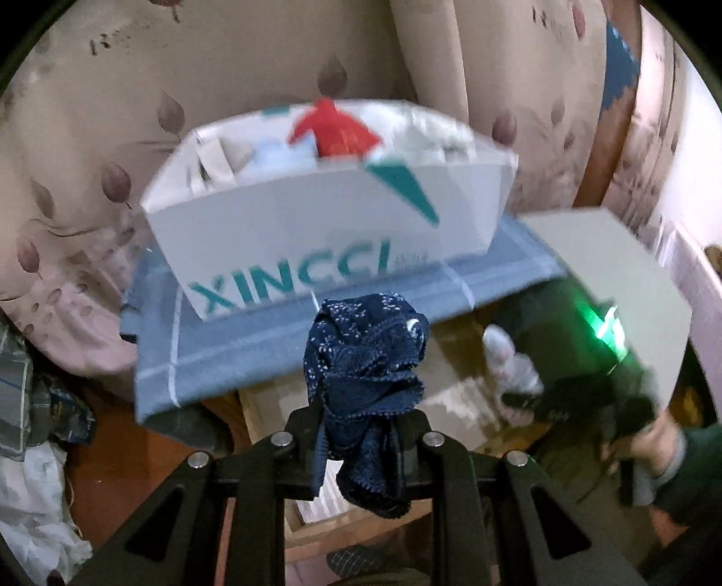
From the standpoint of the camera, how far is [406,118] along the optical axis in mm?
238

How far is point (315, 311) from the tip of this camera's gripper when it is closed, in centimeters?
8.9

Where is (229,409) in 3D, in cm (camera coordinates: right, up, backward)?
(-15.7, -12.2, -30.2)

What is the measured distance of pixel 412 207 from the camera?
185 mm

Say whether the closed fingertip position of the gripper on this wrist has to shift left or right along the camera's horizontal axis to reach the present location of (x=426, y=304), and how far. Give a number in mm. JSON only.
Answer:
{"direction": "right", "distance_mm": 54}

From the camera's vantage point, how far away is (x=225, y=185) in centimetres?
13.1

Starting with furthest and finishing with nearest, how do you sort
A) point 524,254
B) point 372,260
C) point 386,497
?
point 524,254, point 372,260, point 386,497

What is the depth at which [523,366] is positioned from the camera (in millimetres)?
248

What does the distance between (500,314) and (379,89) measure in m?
0.46

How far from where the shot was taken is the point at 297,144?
0.600 feet

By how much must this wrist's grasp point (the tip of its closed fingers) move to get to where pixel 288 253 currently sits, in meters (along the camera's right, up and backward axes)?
(-0.047, 0.074, -0.054)

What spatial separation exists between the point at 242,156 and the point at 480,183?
237 mm

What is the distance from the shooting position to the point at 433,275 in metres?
0.23

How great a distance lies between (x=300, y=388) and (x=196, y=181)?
309mm

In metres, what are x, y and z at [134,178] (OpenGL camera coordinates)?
(-0.401, 0.239, -0.337)

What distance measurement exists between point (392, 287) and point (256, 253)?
110 millimetres

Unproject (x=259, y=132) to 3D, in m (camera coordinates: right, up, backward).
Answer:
(-0.121, 0.223, -0.280)

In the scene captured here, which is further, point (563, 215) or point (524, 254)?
point (563, 215)

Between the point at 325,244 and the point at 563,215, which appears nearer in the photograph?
the point at 325,244

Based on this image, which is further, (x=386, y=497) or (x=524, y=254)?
(x=524, y=254)

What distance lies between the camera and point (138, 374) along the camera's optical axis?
16.8 cm

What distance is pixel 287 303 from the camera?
0.705 ft

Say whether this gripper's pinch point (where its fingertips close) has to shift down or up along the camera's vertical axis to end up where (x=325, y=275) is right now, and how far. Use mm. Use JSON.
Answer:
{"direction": "up", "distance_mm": 62}

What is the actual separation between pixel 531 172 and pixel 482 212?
447 millimetres

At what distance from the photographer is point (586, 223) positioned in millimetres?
395

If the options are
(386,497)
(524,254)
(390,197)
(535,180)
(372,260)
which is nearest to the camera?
(386,497)

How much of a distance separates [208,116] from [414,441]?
0.53m
